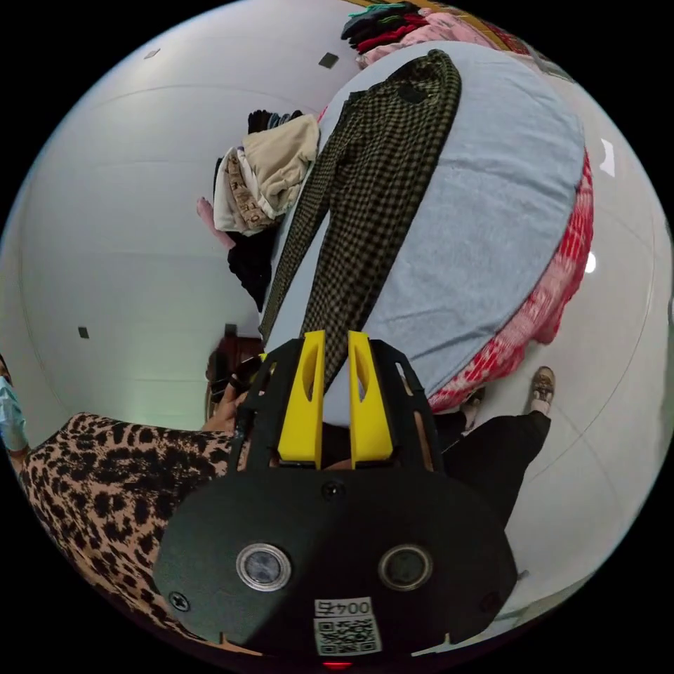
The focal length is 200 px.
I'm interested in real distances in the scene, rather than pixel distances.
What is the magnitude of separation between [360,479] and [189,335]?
7.378 ft

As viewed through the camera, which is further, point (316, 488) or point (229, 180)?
point (229, 180)

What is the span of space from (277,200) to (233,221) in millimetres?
247

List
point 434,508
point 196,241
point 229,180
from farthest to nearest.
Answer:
point 196,241, point 229,180, point 434,508

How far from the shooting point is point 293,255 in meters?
0.71

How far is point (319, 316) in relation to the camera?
534mm

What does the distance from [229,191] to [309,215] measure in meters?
0.53

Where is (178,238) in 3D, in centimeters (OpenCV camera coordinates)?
(-125.0, -81.7, 111.3)

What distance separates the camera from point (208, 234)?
1.22 meters

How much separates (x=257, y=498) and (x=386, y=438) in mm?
47

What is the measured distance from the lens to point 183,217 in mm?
1027

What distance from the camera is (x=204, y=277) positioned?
142.8cm

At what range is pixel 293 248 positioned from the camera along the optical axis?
721 mm

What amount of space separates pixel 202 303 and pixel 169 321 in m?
0.42

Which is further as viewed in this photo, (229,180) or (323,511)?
(229,180)

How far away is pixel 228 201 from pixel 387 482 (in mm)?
1149

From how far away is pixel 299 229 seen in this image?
677 mm

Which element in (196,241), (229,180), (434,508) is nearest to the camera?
(434,508)

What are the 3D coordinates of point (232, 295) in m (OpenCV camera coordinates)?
(-0.972, -0.433, 1.635)

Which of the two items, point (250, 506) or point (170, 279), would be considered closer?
point (250, 506)

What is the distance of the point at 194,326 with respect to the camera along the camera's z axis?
166.1cm

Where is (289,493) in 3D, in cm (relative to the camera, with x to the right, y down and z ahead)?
(-1.3, 4.1, 4.4)

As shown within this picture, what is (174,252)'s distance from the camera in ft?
3.82
